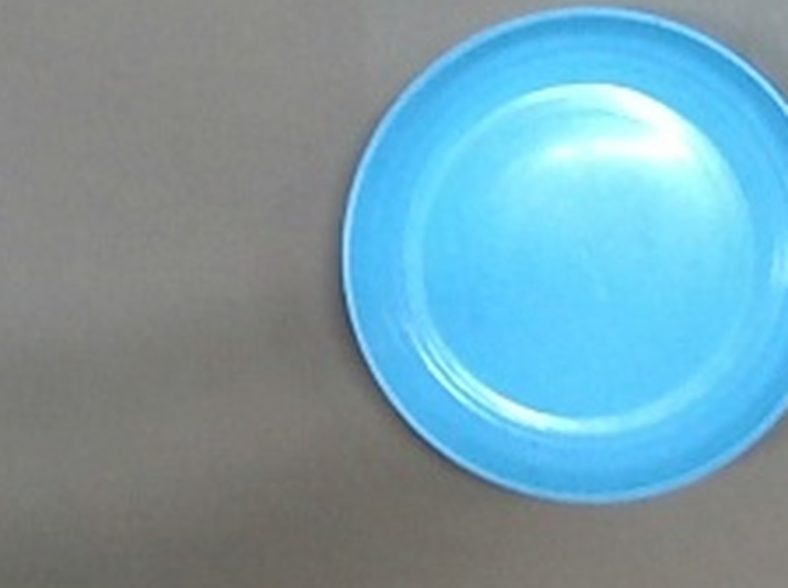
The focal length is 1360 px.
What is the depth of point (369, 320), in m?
0.550
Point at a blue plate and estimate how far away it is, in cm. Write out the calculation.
Pixel: (590, 229)
Opposite edges: (591, 12), (591, 502)
Size in the image = 502 - 12 = 490 px
True size ≈ 20.0 cm
Depth = focal length × true size / size in the image = 1360 × 20.0 / 490 = 55.5 cm
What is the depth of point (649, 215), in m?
0.555
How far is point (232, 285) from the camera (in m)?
0.571
